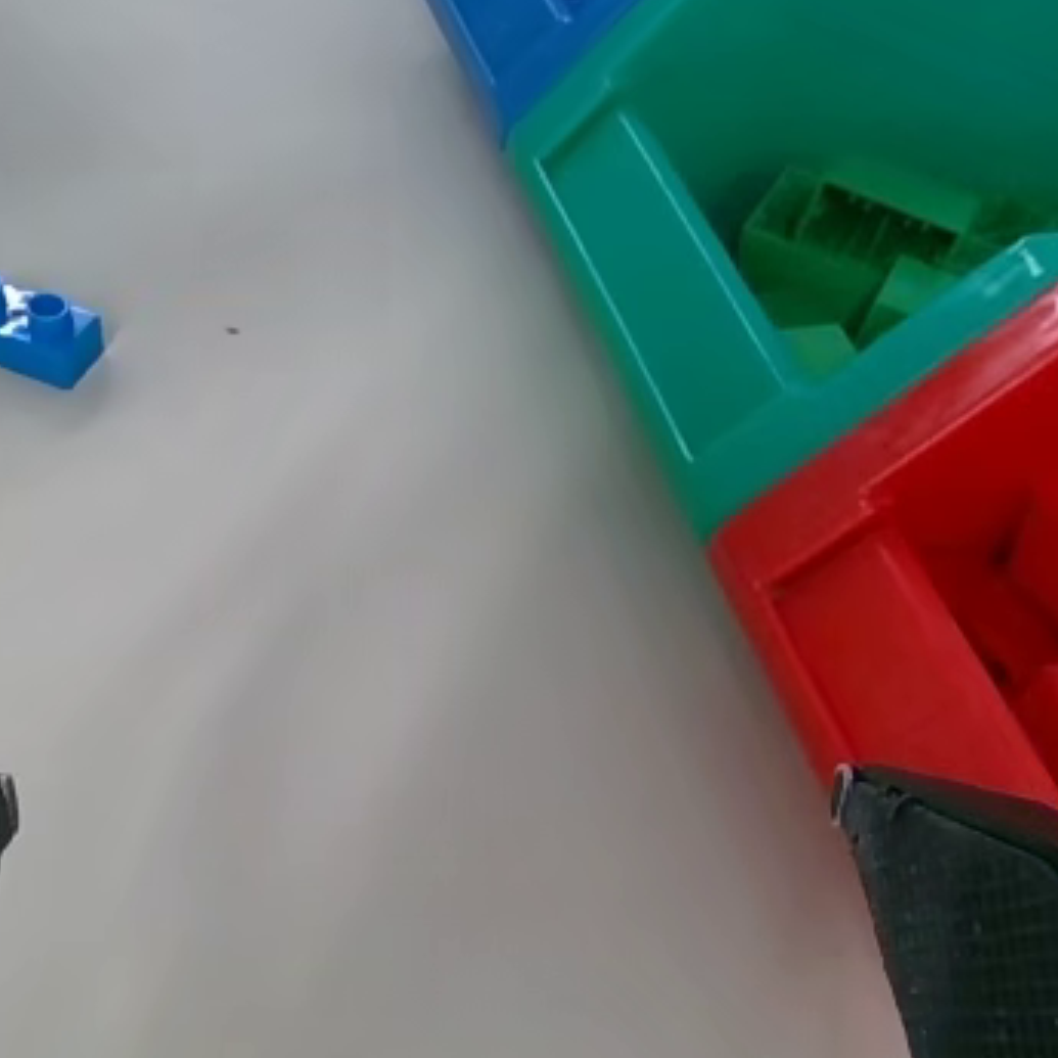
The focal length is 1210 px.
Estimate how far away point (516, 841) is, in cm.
20.4
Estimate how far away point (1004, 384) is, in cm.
17.4
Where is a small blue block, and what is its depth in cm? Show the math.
Pixel: (35, 335)
Opposite edges: (6, 366), (32, 294)
Span in pixels = sqrt((32 - 6)^2 + (366 - 294)^2) = 77 px
True span: about 1.6 cm
Distance from the camera = focal length * true span / span in pixels = 1210 * 1.6 / 77 = 25.1 cm
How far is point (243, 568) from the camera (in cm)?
23.5
